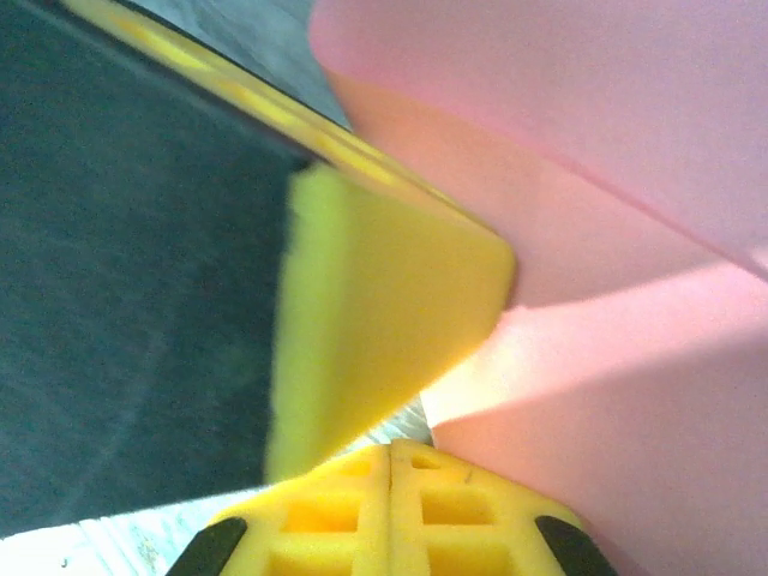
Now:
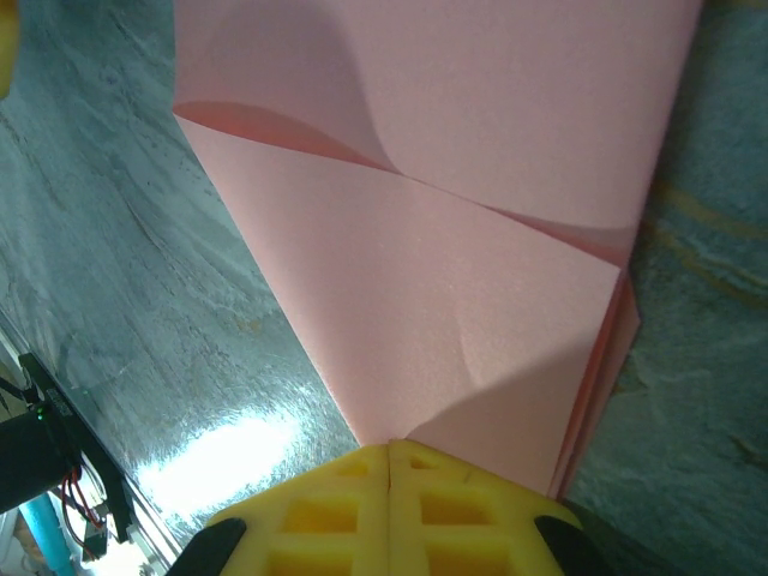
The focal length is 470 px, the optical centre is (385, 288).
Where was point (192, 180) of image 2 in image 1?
hidden
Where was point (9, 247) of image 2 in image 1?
out of view
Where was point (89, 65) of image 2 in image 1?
out of view
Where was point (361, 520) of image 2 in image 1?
on the gripper
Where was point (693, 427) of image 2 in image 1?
out of view
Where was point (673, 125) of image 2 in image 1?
out of view
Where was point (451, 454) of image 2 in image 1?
moved
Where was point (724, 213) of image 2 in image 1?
out of view
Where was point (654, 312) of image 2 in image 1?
out of view
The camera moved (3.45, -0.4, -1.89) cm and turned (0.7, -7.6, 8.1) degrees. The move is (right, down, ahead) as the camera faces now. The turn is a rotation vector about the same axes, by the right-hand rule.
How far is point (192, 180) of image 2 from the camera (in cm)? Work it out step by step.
In image 1: hidden, so can't triangulate
Estimated depth ≈ 11.9 cm
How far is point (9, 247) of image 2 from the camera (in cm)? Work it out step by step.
In image 1: out of view, so can't triangulate
Estimated depth ≈ 33.5 cm
